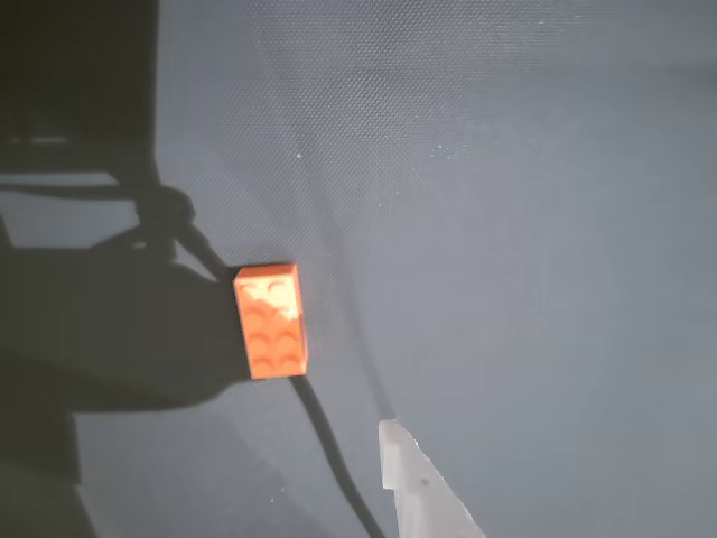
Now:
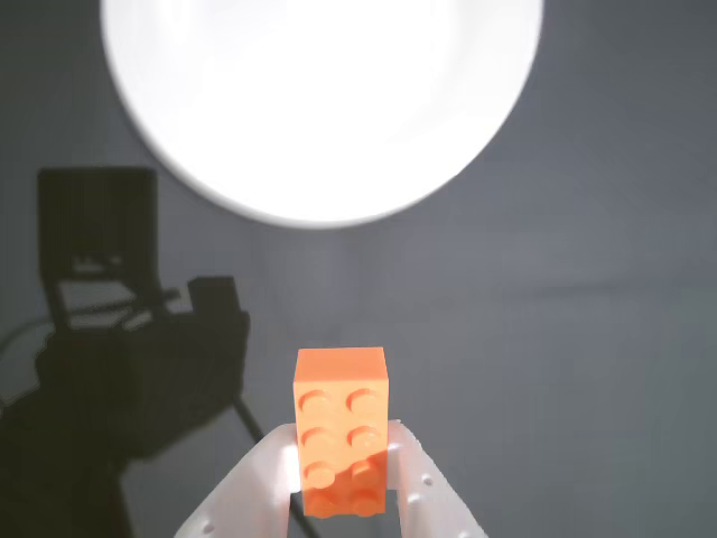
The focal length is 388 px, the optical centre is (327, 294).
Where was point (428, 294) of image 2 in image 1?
[520, 54]
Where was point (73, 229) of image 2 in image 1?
out of view
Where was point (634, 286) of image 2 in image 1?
out of view
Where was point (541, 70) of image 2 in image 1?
out of view
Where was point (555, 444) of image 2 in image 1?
[645, 335]
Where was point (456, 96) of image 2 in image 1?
out of view
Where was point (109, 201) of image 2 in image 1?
out of view
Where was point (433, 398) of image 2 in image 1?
[483, 248]
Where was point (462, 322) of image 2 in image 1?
[565, 118]
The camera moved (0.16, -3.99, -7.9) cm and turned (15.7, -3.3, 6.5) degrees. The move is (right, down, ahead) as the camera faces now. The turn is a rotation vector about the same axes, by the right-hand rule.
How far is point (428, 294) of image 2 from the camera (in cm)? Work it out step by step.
Match in image 1: (520, 54)
Lens distortion: small
Without the rotation = (520, 54) rotated by (-15.7, 3.3, -6.5) degrees = (502, 160)
Parallax in y = 160 - 294 = -134 px
Pixels from centre = 160 - 294 = -134 px
Depth = (focal length * move down - pixels from centre * move ahead) / parallax = (388 * (-3.99) - (-134) * (-7.9)) / (-134) = (-1548.12 - 1058.6) / (-134) = -2606.72 / (-134) = 19.5 cm
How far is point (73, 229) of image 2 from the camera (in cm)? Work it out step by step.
Match in image 1: out of view, so can't triangulate
Depth ~ 19.7 cm
